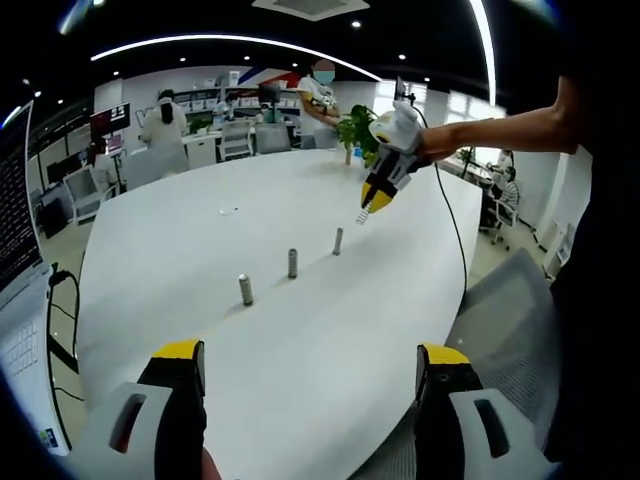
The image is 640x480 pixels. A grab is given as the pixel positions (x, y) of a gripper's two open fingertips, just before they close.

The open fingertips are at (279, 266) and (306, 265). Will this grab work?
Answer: Yes

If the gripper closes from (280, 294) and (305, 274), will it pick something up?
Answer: No

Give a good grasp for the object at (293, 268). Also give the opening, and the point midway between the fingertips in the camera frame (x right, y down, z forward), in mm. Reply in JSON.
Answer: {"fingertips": [[283, 260], [301, 270]], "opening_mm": 38, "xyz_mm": [-37, 26, 352]}

